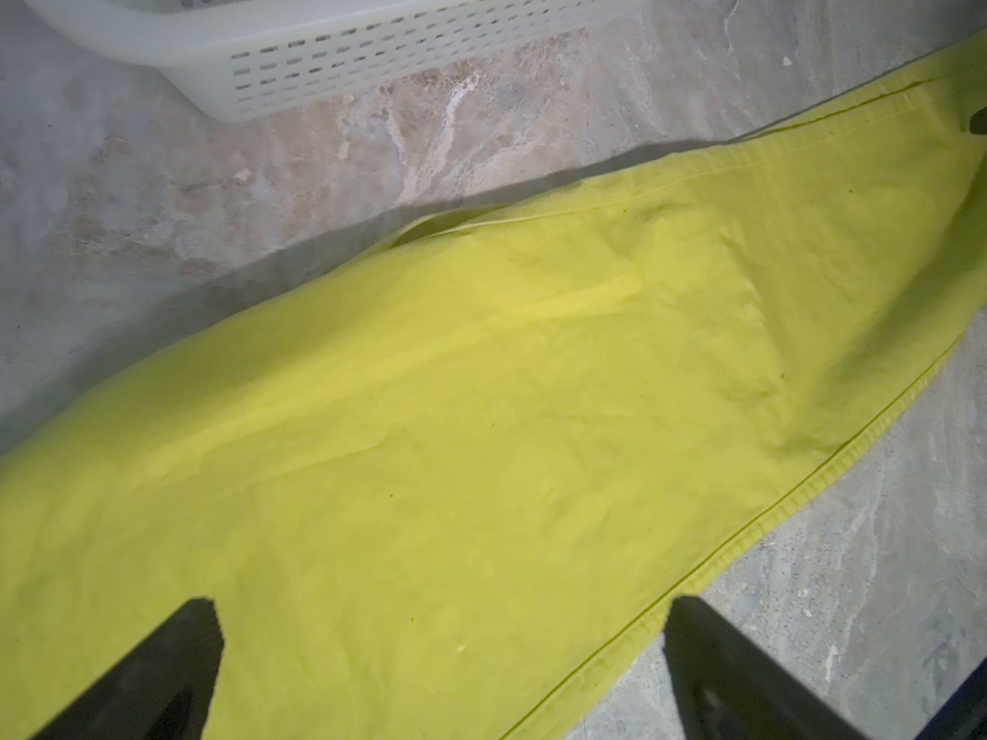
Measured along the approach axis, the fingertips are short of the fabric located at x=443, y=464 by 129 millimeters.
In the pointing direction, the distance still to close between the jaws and the white perforated basket located at x=271, y=25 is 109 millimeters.
Compared with the fingertips, the white perforated basket located at x=271, y=25 sits off to the side by 54 millimeters left.
